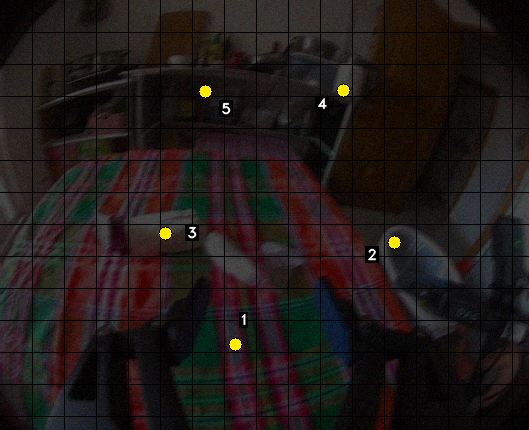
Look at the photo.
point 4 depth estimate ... 73.9 centimetres
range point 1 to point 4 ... 102.5 centimetres
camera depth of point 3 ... 19.6 centimetres
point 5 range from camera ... 96.4 centimetres
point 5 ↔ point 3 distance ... 112.9 centimetres
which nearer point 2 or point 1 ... Point 1
